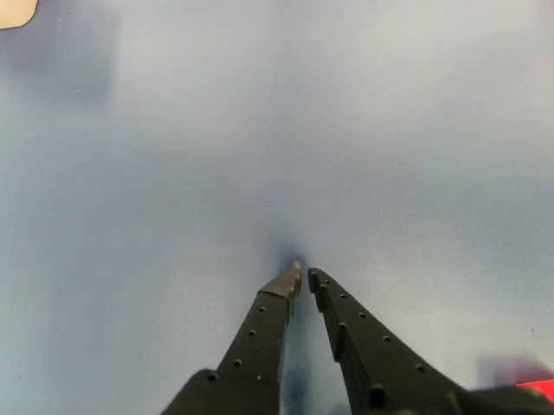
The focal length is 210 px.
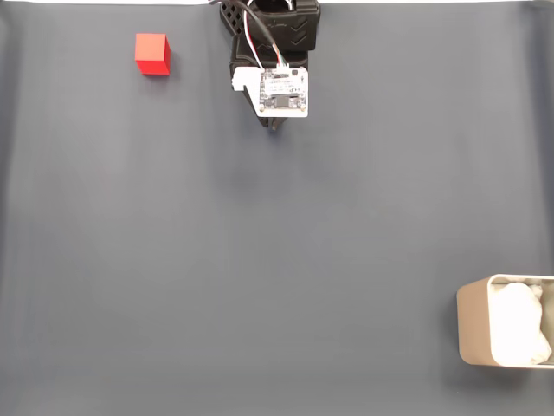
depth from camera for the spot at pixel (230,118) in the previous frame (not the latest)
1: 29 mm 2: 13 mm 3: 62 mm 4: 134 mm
4
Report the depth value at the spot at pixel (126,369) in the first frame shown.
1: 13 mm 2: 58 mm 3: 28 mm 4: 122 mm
4
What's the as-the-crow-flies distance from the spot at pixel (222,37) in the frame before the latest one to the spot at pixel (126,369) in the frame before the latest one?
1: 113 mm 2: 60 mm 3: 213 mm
3
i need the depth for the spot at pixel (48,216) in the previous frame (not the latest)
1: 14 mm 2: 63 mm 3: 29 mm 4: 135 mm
4
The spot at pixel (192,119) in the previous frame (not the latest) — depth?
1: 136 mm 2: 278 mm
1
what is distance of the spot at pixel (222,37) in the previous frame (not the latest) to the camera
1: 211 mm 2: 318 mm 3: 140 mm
3
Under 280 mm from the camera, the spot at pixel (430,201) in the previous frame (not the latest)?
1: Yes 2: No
1
